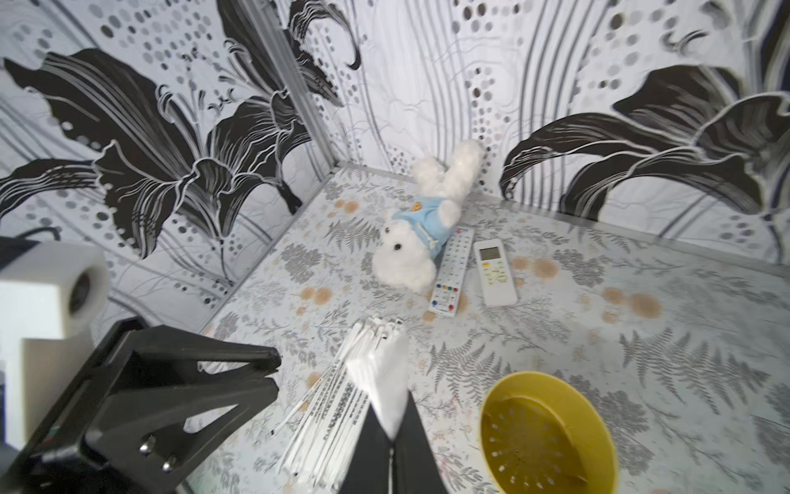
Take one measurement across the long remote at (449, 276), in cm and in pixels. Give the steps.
Actual size ≈ 17.3 cm
Opposite edges: (441, 314), (461, 227)
Apparent size = √((461 - 441)² + (314 - 227)²) = 89 px
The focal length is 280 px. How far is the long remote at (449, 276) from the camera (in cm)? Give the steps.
Distance from the camera = focal length · actual size / apparent size = 280 · 17.3 / 89 = 54.4 cm
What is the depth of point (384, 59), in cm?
54.5
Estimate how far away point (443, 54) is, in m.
0.480
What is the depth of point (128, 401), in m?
0.138
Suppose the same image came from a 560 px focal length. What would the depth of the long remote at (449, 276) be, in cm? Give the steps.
Distance from the camera = focal length · actual size / apparent size = 560 · 17.3 / 89 = 108.9 cm
